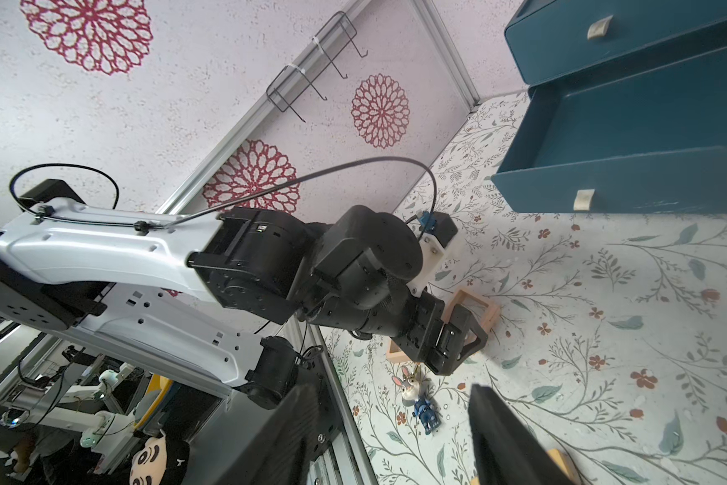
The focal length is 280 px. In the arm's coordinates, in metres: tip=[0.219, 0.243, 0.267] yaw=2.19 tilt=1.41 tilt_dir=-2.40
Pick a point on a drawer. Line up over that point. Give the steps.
Drawer: at (551, 47)
Going straight down, the gripper lands: below the picture
Gap right in the picture ~ 0.179 m
Gap up in the picture ~ 0.329 m
Picture right, in the arm's axes = (cos(yaw), sin(yaw)) = (cos(2.19), sin(2.19)) = (-0.580, 0.814)
Picture up, in the arm's axes = (-sin(yaw), cos(yaw)) = (-0.814, -0.580)
Move = gap right * picture right + gap up * picture up = 0.179 * (-0.580, 0.814) + 0.329 * (-0.814, -0.580) = (-0.372, -0.045) m
New position = tip + move = (0.219, 0.243) + (-0.372, -0.045) = (-0.153, 0.198) m
Distance to move = sqrt((-0.372)**2 + (-0.045)**2) = 0.375 m
Already lined up (within 0.02 m)? 0.375 >= 0.02, so no
